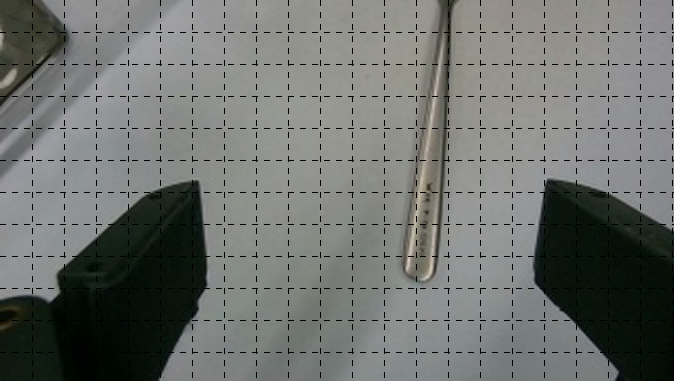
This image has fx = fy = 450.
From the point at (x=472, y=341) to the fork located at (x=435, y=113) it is 0.09 metres.
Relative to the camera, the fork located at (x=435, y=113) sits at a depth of 0.19 metres.
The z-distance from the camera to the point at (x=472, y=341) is 0.17 metres.
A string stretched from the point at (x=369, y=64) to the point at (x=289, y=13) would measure 0.05 metres.
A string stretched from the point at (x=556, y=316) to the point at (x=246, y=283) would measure 0.12 metres.
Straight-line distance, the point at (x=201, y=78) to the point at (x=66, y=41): 0.07 metres.
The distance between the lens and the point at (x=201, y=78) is 0.20 metres.
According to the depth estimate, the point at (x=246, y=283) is 0.17 metres from the camera.
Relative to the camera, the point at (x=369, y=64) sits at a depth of 0.20 metres.
